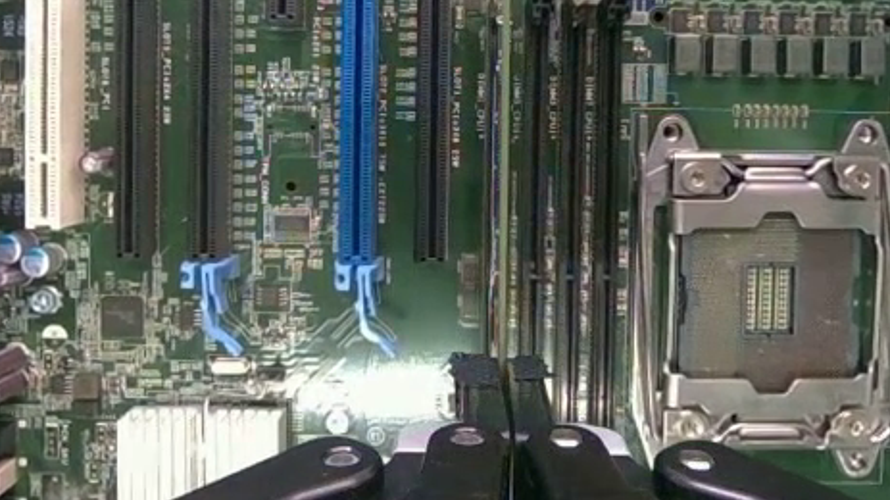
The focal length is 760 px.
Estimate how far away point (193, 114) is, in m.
0.213
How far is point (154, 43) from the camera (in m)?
0.212
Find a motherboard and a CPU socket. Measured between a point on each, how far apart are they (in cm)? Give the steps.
Motherboard: at (506, 68), depth ≈ 21.2 cm
CPU socket: at (771, 325), depth ≈ 21.5 cm
Difference in the image plane ≈ 10.5 cm
Depth difference = 21.5 - 21.2 = 0.3 cm
Distance = √(difference in the image plane² + depth difference²) = √(10.5² + 0.3²) = 10.5 cm
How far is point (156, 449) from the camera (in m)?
0.206
